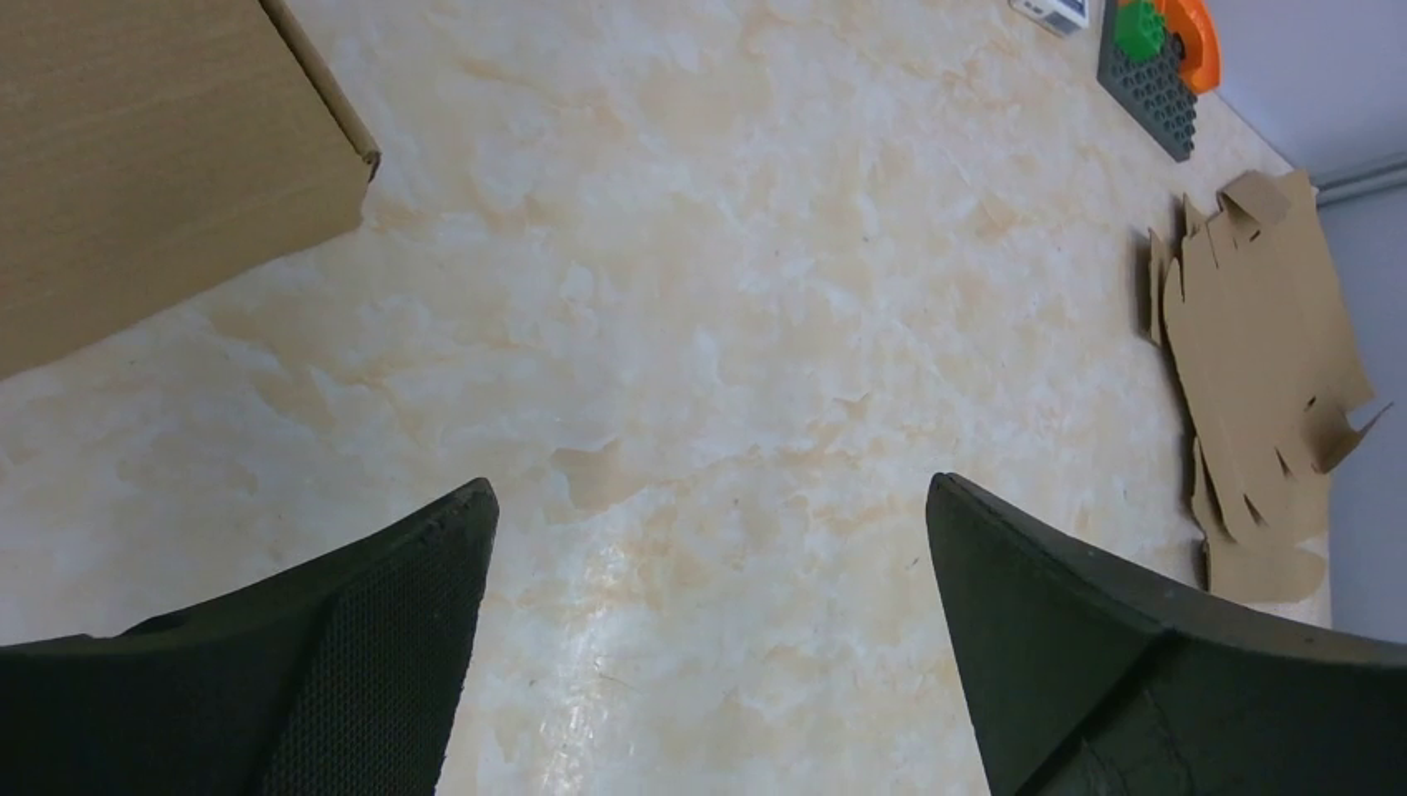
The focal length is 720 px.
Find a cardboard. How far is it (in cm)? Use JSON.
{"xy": [1248, 319], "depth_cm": 63.9}
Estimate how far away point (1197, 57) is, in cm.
59.1
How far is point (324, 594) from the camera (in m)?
0.082
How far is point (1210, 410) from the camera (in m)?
0.571
